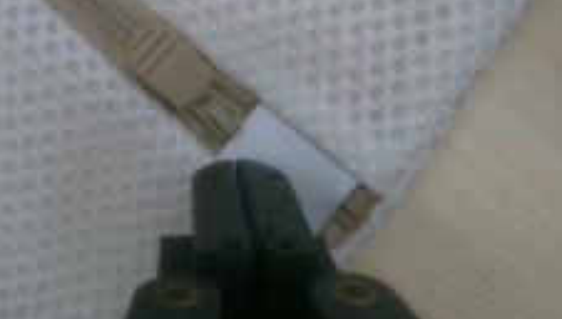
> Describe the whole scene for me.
A white mesh item with a tan zipper lies on a pale wood-look surface. A dark gripper with its fingers together reaches in from the bottom, over a white fabric tab that covers part of the zipper strip.
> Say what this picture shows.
It shows a close-up of a dark gripper over a white mesh item with a tan zipper, on a light wood-look surface.
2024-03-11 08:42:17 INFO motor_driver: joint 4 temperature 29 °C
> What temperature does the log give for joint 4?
The log gives 29 °C for joint 4.
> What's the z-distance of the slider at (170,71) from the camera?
I'd estimate 11.4 cm.
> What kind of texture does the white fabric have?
It is a mesh covered in many small, regularly spaced holes.
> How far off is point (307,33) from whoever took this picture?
11.5 cm from the camera.
